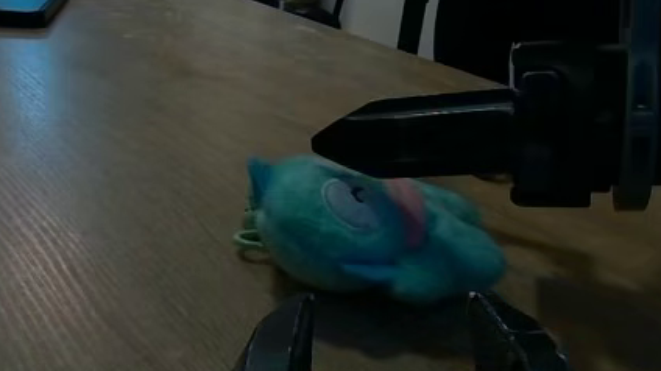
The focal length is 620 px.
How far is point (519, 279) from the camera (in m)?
0.279
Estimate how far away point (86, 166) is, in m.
0.337
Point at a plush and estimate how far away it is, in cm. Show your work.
Location: (368, 233)
Opposite edges: (247, 204), (503, 267)
Size in the image = √((503 - 247)² + (267 - 204)²) = 264 px
True size ≈ 10.4 cm
Depth = focal length · true size / size in the image = 620 · 10.4 / 264 = 24.4 cm
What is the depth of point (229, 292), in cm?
24.8
